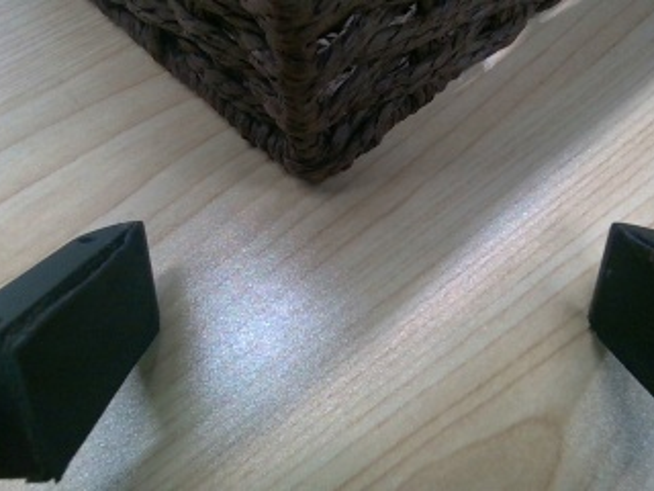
1. Give me the depth of the basket at 321,70. Use mm. Answer in JSON.
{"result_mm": 75}
2. How long would a straight line from point 180,410 to the basket at 321,70 be in mm? Answer in JSON.
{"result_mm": 70}
3. I want to know how far point 505,111 is from point 301,230. Use mm. Answer in JSON.
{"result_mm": 64}
4. In this photo, does point 27,66 lie less than 80 millimetres from the point the shot was taken from? Answer in JSON.
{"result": false}
